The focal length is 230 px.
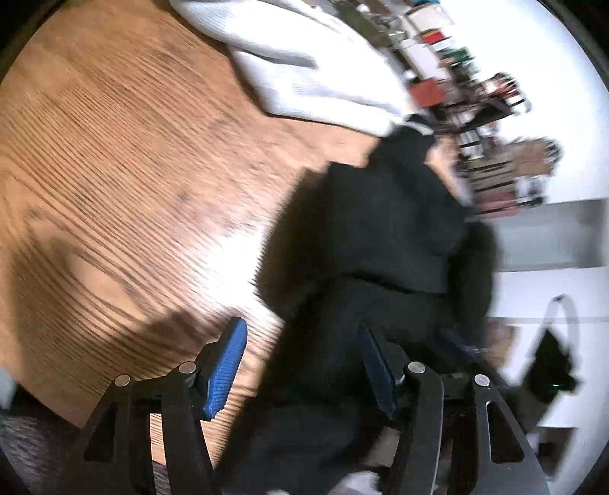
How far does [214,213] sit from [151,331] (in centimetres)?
10.2

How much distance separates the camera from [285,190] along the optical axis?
0.210 m

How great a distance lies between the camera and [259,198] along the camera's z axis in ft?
0.639

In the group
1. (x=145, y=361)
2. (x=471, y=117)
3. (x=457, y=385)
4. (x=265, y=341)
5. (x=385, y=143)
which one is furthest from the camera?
(x=471, y=117)

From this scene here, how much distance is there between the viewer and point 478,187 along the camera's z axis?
236.5 cm

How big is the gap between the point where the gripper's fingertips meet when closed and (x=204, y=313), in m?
0.079

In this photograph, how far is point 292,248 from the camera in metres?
0.210

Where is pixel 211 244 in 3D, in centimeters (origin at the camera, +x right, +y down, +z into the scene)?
(-6.8, -1.0, 16.9)

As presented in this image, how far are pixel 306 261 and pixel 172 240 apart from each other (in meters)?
0.118

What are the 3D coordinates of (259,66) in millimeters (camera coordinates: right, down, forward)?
(-41, -184, 167)

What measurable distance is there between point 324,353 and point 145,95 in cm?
27.3

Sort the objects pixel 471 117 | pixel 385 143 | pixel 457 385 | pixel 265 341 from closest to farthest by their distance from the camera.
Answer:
pixel 457 385 → pixel 265 341 → pixel 385 143 → pixel 471 117

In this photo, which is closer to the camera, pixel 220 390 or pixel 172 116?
pixel 220 390

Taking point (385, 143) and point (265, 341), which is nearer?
point (265, 341)

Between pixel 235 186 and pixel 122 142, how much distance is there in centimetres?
10.6

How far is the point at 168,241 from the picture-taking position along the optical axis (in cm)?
15.0

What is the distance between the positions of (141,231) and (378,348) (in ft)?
0.539

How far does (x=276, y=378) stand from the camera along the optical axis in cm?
18.7

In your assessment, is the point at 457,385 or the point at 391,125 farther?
the point at 391,125

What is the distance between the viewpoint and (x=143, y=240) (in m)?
0.139

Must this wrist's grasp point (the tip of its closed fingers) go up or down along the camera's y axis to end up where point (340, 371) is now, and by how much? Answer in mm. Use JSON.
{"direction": "down", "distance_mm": 58}

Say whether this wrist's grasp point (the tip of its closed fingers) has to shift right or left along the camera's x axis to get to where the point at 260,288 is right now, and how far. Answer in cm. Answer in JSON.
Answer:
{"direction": "left", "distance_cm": 3.4}

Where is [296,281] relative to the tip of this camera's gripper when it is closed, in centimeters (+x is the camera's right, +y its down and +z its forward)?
(-0.4, -1.4, 7.9)

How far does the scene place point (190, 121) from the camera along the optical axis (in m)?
0.160

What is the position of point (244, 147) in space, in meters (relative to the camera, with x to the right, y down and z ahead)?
(-0.050, -0.099, 0.189)

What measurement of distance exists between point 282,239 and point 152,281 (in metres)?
0.114

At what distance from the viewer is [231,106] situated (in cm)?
18.2
